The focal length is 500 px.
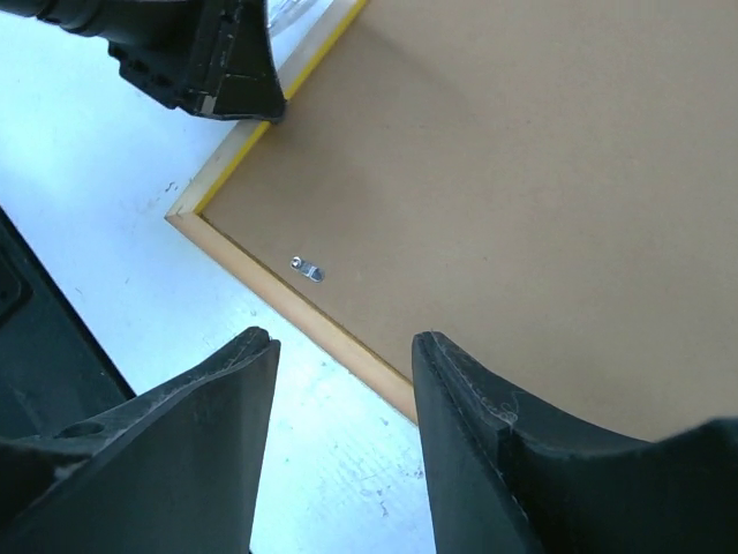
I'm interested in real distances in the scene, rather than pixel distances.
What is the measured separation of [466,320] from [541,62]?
6.63 inches

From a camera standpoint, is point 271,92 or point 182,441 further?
point 271,92

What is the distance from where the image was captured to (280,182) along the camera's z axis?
333 mm

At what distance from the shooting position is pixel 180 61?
0.233m

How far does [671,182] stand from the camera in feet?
0.944

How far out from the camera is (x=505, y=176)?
306 mm

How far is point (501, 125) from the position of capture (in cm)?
31.3

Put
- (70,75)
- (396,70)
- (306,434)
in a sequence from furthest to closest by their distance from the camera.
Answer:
(70,75)
(396,70)
(306,434)

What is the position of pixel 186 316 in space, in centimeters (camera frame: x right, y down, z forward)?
(-12.2, 2.7, 32.9)

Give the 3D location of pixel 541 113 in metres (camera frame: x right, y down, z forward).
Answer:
(0.105, -0.100, 0.309)

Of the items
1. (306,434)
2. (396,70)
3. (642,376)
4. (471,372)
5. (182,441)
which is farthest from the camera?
(396,70)

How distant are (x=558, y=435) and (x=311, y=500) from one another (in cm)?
25.5

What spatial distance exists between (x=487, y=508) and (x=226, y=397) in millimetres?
50

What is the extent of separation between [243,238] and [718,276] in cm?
28.0

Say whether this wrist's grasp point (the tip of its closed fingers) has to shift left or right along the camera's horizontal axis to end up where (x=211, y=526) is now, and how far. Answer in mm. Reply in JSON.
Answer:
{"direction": "left", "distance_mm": 19}

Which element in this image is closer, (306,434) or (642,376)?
(642,376)

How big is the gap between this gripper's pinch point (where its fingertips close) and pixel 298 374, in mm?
169

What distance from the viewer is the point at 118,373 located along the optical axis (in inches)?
13.17

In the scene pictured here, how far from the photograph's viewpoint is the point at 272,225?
0.329m

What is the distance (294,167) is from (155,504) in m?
0.291

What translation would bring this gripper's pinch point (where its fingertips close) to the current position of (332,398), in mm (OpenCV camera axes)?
(-14, 55, 153)

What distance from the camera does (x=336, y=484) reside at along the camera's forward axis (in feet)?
0.961

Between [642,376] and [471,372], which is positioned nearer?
[471,372]

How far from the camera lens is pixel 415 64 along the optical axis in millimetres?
332

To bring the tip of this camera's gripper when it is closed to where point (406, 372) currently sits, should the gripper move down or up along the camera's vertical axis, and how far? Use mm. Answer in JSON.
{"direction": "down", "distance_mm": 38}

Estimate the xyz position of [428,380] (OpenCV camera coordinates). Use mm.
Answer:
(15, 25, 124)

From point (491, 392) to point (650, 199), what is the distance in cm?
24.7
